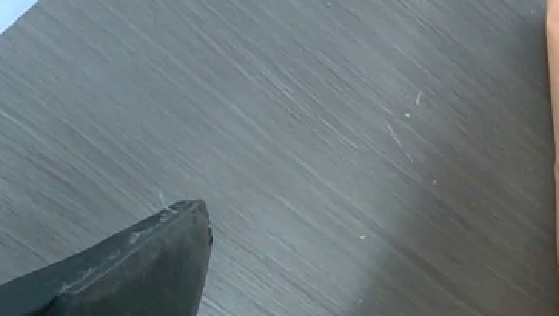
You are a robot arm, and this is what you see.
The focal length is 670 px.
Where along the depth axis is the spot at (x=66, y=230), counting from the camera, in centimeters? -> 44.8 centimeters
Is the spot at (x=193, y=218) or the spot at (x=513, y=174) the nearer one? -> the spot at (x=193, y=218)
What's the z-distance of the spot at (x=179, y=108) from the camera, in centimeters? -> 47.7 centimeters
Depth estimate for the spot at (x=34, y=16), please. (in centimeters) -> 47.1 centimeters
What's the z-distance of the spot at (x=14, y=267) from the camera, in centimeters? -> 43.9 centimeters
